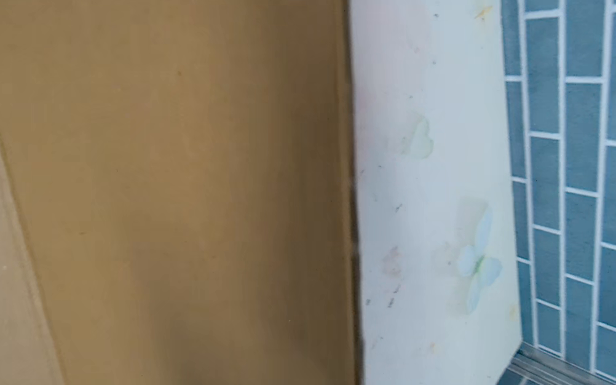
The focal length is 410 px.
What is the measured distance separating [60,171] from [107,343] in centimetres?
7.2

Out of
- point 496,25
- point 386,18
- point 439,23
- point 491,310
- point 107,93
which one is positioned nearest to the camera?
point 107,93

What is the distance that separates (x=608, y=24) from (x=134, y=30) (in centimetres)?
41.6

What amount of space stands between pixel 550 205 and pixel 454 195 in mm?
178

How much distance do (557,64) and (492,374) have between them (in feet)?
1.28

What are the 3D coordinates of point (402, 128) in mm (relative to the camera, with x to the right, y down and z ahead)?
(81, -49, 338)

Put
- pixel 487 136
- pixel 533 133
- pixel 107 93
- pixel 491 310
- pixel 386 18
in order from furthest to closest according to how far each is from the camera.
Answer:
pixel 491 310
pixel 533 133
pixel 487 136
pixel 386 18
pixel 107 93

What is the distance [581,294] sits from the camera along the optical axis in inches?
20.28

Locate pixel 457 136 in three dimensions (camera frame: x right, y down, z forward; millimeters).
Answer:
(147, -51, 389)

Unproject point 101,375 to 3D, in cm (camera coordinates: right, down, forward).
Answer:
(-9.1, 7.7, 20.0)

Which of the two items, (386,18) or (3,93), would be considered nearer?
(3,93)

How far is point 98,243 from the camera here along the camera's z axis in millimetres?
176

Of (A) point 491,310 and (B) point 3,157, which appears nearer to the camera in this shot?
(B) point 3,157

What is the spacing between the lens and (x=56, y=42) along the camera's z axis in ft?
0.50

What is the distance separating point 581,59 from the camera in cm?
38.8

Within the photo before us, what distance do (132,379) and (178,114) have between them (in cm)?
12.0

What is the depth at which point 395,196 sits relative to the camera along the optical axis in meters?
0.34

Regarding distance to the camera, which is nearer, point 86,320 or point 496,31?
point 86,320

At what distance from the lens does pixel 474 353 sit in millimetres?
499

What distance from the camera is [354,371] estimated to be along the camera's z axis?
8.3 cm

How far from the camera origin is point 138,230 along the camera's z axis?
0.16 m

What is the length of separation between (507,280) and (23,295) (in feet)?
1.68

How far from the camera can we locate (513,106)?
46.9 centimetres
